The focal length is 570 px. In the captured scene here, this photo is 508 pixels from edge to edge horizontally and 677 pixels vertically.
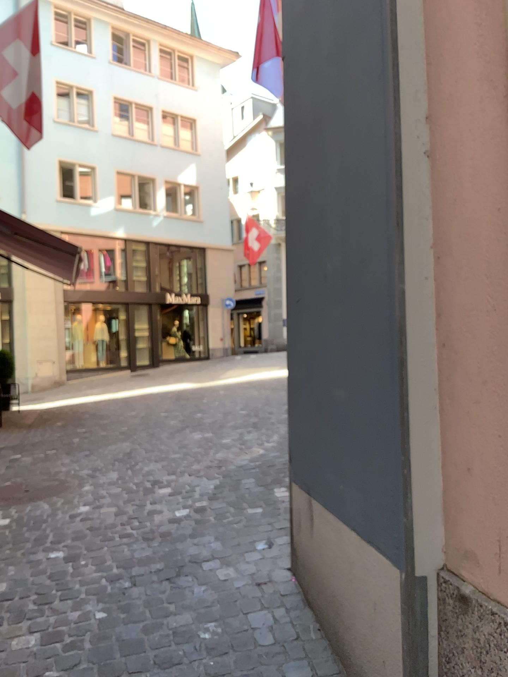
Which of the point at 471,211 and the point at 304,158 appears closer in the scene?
the point at 471,211

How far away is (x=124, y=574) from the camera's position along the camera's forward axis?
270 cm

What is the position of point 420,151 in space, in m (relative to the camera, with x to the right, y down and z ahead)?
(0.45, -0.51, 1.56)

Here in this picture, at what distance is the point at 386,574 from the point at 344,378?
615 millimetres

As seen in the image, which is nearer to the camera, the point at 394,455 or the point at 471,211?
the point at 471,211

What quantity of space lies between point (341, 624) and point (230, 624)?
1.63ft

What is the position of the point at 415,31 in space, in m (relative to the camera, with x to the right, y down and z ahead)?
(0.44, -0.83, 1.56)

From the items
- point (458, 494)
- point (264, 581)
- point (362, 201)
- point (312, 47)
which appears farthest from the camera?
point (264, 581)

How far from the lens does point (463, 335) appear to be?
1431 millimetres

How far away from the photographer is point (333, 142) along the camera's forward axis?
1.96 metres

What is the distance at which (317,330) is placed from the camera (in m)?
2.18

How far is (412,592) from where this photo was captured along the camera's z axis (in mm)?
1542

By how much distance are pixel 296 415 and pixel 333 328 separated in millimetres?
593

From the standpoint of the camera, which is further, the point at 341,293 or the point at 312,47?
the point at 312,47

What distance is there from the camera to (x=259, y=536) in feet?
9.80

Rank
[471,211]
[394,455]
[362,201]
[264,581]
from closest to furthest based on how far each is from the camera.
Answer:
[471,211]
[394,455]
[362,201]
[264,581]

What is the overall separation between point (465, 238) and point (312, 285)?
86 centimetres

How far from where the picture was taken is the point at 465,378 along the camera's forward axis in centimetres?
142

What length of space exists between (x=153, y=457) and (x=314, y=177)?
11.1ft

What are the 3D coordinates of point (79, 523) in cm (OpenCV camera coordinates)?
(-105, 112, 342)

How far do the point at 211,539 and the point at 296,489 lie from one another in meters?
0.76

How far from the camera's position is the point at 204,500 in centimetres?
367

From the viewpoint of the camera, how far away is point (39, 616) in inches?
94.3
